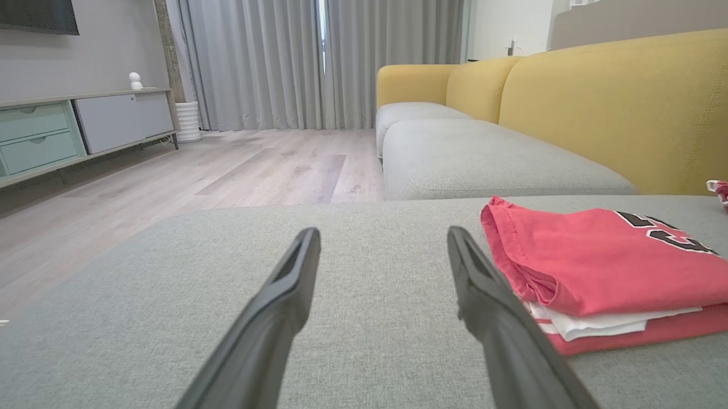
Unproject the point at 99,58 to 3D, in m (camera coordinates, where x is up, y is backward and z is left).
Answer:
(1.082, -2.402, 1.949)

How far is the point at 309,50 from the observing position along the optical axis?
3.520 m

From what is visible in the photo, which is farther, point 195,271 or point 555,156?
point 555,156

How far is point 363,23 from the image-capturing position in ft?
11.161

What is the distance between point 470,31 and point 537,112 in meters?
2.277

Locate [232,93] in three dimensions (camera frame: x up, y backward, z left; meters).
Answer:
(1.261, -3.702, 1.484)

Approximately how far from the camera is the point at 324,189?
68.51 inches

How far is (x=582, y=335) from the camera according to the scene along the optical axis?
0.671ft

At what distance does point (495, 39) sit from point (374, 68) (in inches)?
57.60

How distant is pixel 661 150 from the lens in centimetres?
67.3

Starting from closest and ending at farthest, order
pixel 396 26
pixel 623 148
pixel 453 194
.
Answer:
pixel 453 194
pixel 623 148
pixel 396 26

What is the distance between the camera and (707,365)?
0.194 metres

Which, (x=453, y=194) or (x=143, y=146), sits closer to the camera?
(x=453, y=194)

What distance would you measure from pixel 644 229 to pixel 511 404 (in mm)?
325

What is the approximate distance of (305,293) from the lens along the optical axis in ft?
0.271

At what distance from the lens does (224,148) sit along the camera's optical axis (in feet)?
9.256

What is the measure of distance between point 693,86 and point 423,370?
83.7cm

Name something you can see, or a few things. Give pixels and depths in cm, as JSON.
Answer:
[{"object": "yellow-backed sofa", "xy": [652, 106], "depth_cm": 69.7}]
